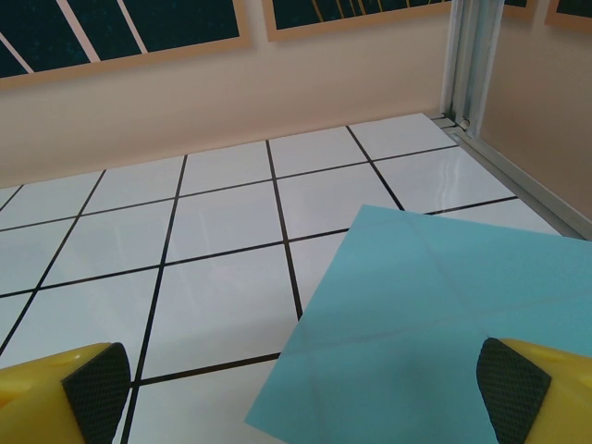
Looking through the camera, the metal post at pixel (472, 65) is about 435 mm away.
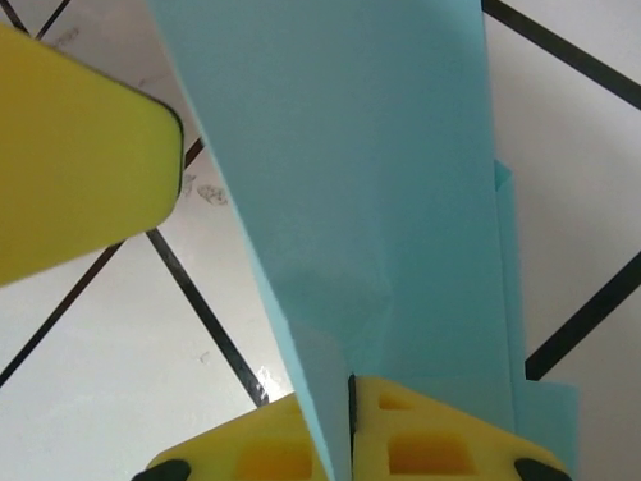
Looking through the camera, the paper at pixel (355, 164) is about 117 mm away.
